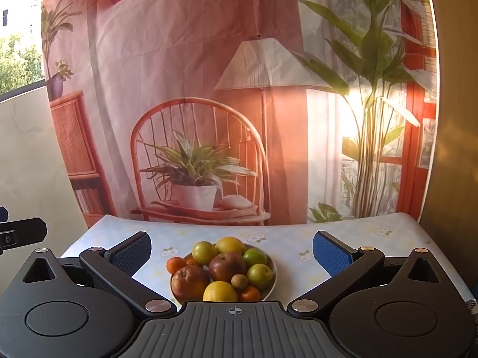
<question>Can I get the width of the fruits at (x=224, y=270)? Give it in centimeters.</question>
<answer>4.6 centimeters</answer>
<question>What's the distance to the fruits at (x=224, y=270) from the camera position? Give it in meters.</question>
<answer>0.399 meters</answer>
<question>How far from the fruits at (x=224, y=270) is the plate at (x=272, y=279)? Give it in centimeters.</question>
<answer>8.5 centimeters</answer>
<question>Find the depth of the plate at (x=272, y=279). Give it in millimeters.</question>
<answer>401 millimeters</answer>
